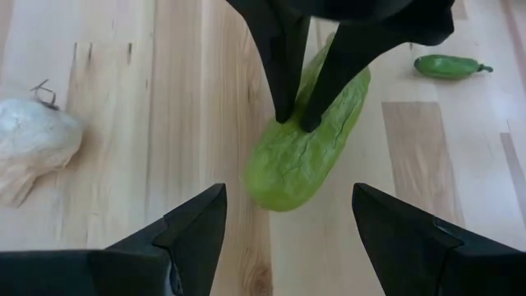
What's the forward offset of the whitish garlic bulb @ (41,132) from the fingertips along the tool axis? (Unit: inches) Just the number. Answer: 1.3
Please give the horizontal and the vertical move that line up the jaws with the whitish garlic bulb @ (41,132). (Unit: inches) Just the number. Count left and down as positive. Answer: (4.9, -0.7)
